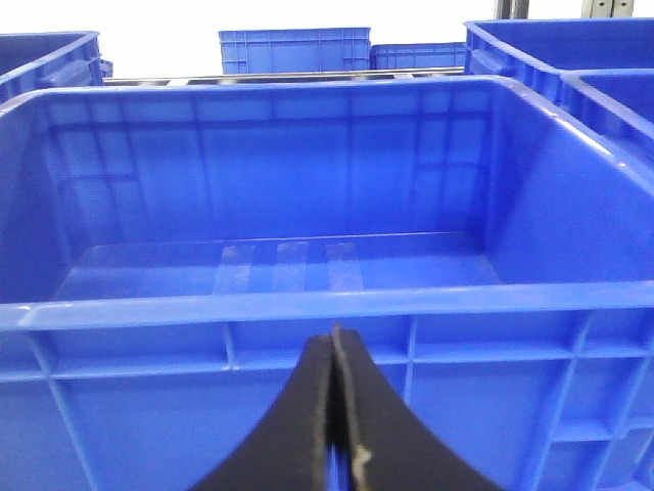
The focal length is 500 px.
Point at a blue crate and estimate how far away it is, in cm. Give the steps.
Position in the image: (339, 48)
Edges: (222, 52), (369, 48)
Span in the image = sqrt((369 - 222)^2 + (52 - 48)^2) = 147 px
True span ≈ 32.2 cm
Depth = focal length * true span / span in the image = 500 * 32.2 / 147 = 109.5 cm
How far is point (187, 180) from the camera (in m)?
0.460
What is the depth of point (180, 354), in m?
0.189
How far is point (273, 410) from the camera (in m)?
0.082
